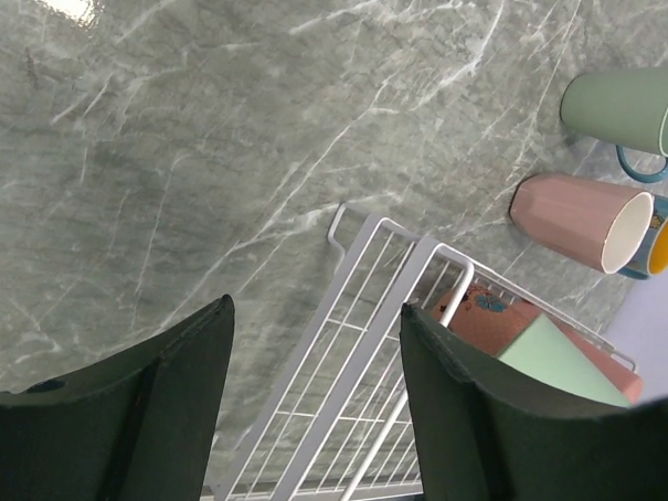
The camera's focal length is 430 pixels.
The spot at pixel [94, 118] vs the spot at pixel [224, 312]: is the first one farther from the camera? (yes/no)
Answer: Yes.
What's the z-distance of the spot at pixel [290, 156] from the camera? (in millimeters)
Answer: I'd estimate 311 millimetres.
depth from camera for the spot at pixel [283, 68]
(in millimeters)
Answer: Somewhere near 285 millimetres.
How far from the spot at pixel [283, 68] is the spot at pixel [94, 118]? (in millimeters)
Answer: They're about 119 millimetres apart.
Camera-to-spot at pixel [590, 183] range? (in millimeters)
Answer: Looks like 420 millimetres.
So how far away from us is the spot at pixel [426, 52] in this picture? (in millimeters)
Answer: That's 341 millimetres.
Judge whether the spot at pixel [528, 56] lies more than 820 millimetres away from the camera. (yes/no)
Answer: No.
